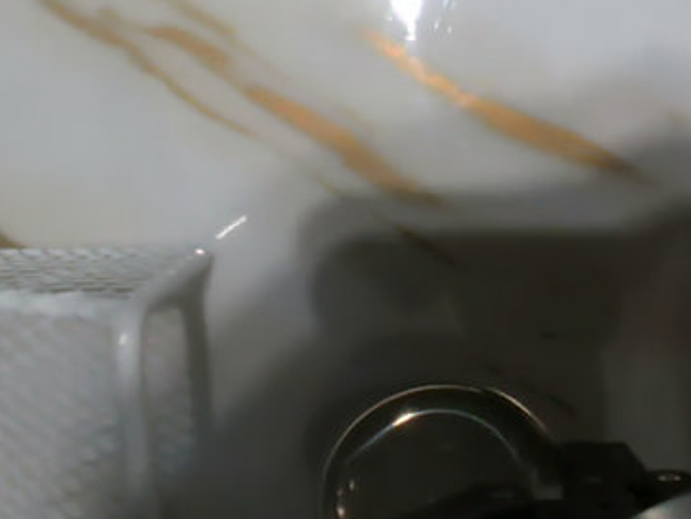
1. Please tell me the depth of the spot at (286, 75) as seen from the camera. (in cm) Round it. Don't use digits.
twenty centimetres
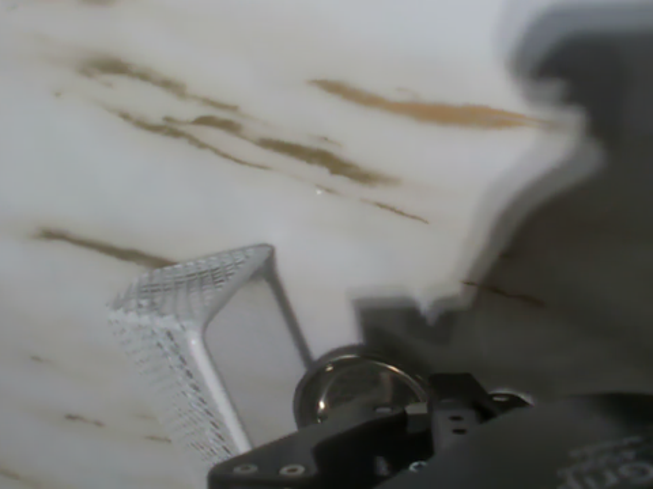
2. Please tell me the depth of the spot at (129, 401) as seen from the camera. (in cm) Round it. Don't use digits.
twenty-nine centimetres
